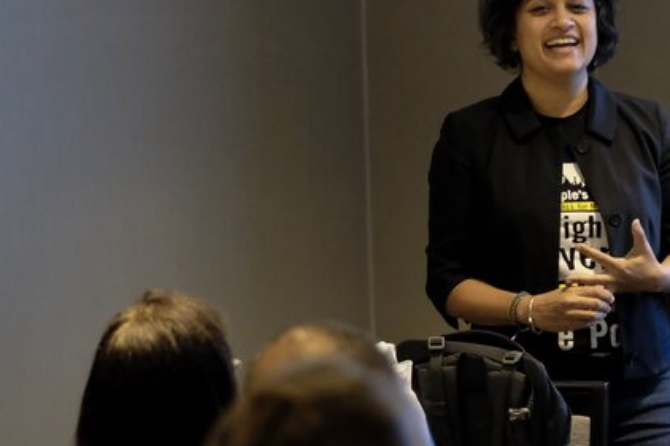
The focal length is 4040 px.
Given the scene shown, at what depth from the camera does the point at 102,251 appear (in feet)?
46.3

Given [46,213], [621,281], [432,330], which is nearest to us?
[621,281]

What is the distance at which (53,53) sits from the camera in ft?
45.1

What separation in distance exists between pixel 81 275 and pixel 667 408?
4445 mm

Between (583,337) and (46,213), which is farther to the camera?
(46,213)

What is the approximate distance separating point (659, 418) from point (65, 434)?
14.8 feet

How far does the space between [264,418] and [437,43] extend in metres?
12.9

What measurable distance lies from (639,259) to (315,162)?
650 centimetres

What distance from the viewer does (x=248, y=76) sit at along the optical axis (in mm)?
15246

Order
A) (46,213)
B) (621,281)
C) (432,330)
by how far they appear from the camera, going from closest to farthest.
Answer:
(621,281)
(46,213)
(432,330)

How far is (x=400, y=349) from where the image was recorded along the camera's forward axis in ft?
30.0

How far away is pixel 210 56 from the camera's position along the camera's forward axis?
14914 mm

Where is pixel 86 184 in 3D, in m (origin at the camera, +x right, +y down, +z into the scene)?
(-0.86, -0.13, 14.00)

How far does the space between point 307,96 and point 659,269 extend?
6.36 m

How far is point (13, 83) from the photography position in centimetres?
1347

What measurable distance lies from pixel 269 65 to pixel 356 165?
37.7 inches

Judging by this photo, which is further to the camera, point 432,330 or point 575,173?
point 432,330

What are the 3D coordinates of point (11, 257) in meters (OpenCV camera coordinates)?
(-1.07, 0.12, 13.44)

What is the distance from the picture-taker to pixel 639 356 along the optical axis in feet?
31.9

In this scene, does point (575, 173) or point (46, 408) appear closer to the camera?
point (575, 173)

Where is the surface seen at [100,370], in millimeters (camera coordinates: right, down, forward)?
(-356, 225, 6156)

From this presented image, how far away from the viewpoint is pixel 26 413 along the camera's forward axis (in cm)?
1357

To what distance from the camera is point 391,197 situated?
641 inches
